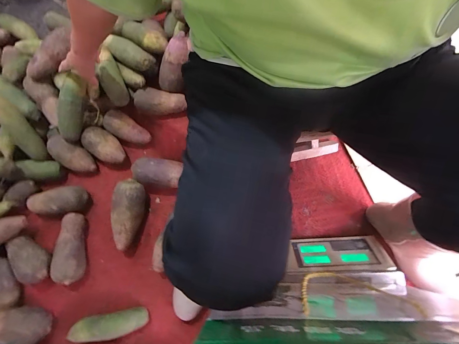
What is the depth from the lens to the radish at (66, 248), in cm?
60.2
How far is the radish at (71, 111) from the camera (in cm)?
62.6
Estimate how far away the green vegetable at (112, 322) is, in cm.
55.7
